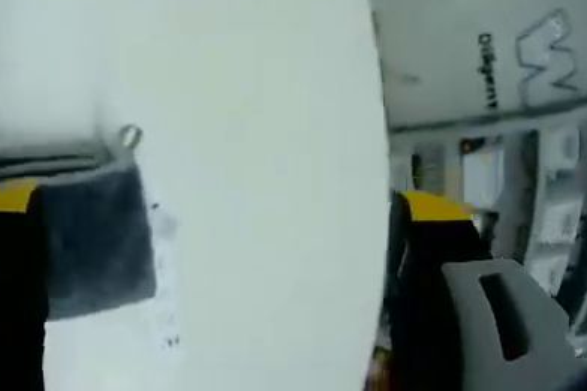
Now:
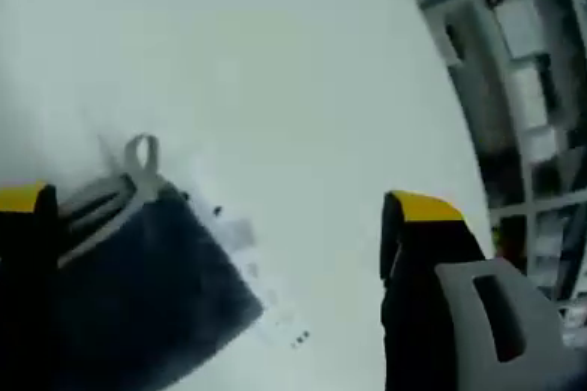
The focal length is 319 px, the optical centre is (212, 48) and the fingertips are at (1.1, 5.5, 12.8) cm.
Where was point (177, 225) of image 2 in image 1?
[129, 196]
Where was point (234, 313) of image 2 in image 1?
[136, 280]
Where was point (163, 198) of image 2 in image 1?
[131, 173]
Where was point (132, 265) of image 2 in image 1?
[87, 206]
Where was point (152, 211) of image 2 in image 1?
[119, 178]
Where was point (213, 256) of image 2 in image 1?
[142, 230]
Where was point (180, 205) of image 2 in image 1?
[137, 184]
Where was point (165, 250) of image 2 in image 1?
[111, 209]
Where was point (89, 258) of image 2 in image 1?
[54, 190]
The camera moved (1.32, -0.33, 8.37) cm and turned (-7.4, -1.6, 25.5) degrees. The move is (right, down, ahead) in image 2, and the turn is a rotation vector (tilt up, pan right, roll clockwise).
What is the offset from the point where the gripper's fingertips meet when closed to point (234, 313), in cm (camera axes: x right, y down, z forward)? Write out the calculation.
Match in image 1: (136, 280)
Lens distortion: too large to triangulate
Depth ≈ 16.9 cm
Right of the camera ≈ 1.6 cm
Down from the camera ≈ 19.0 cm
Offset = (right, down, depth) - fingertips = (1.6, 19.0, 16.9) - (1.1, 5.5, 12.8) = (0.5, 13.5, 4.1) cm
Between the fingers? no
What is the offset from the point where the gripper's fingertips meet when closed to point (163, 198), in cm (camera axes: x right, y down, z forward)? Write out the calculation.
Match in image 1: (131, 173)
Lens distortion: large, but it mostly cancels out here
With the camera's turn undone = (131, 173) rotated by (7.4, 1.6, -25.5) degrees = (193, 148)
Parallax in y = 148 - 198 = -50 px
Pixels from centre = 148 - 48 = 100 px
Depth = (focal length · move down - pixels from centre · move ahead) / parallax = (319 · (-0.33) - 100 · 8.37) / (-50) = (-105.27 - 837) / (-50) = -942.27 / (-50) = 18.8 cm
Right of the camera ≈ -3.1 cm
Down from the camera ≈ 9.7 cm
Offset = (right, down, depth) - fingertips = (-3.1, 9.7, 18.8) - (1.1, 5.5, 12.8) = (-4.2, 4.2, 6.0) cm
Between the fingers? no
